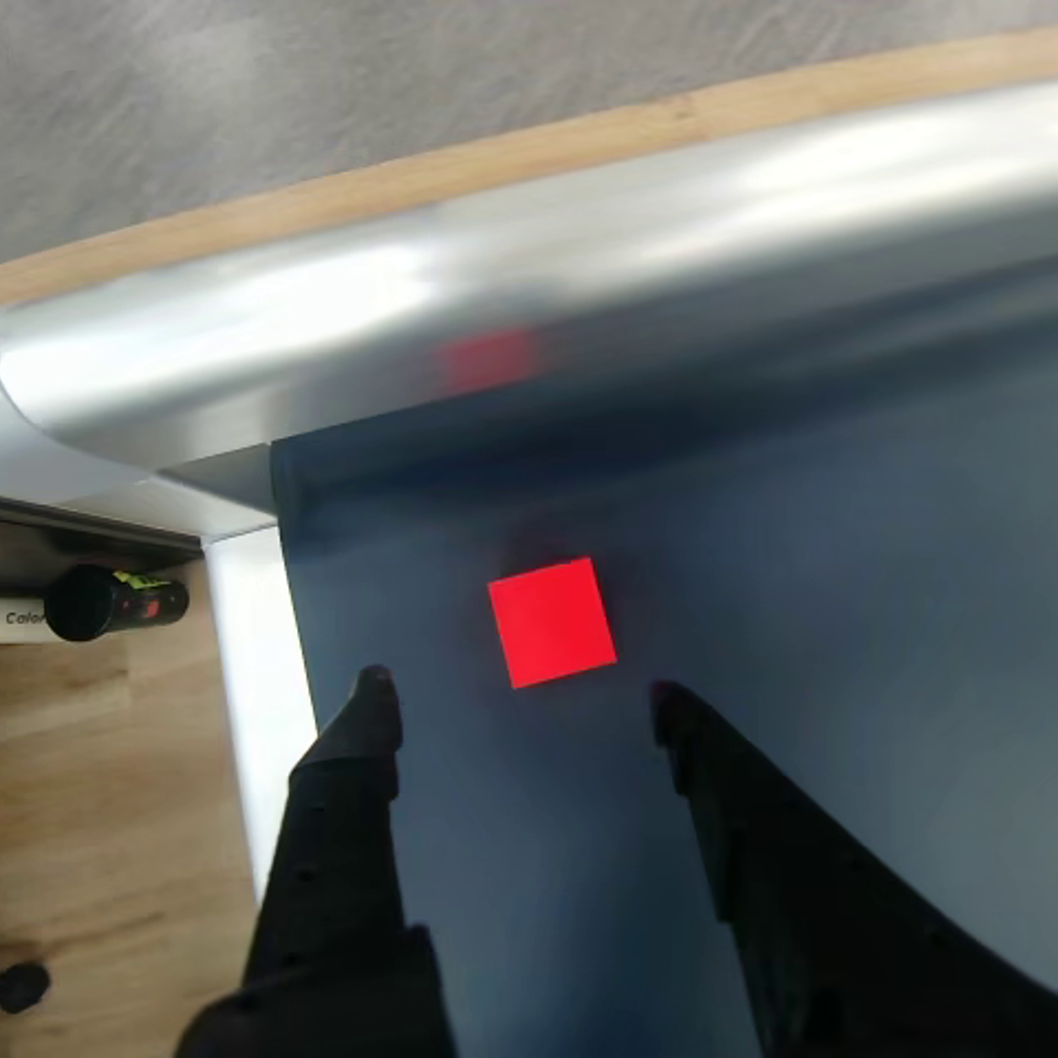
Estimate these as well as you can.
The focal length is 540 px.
Q1. Set the gripper width for the red cube: how wide is it?
A1. roughly 3.1 centimeters

